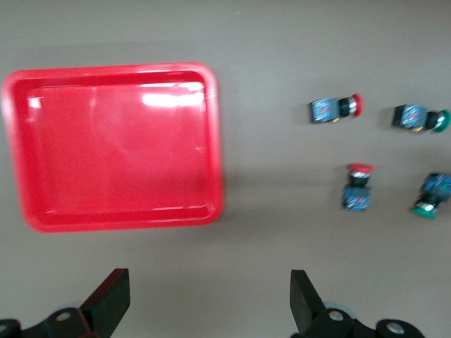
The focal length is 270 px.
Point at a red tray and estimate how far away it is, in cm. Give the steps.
Position in the image: (115, 144)
Edge pixels: (12, 152), (219, 142)
Span in the image = sqrt((219 - 12)^2 + (152 - 142)^2) = 207 px
True span: about 33.4 cm
Distance from the camera = focal length * true span / span in the image = 270 * 33.4 / 207 = 43.6 cm
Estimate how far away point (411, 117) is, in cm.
44.1
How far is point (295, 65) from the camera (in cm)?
45.0
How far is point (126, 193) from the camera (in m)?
0.48
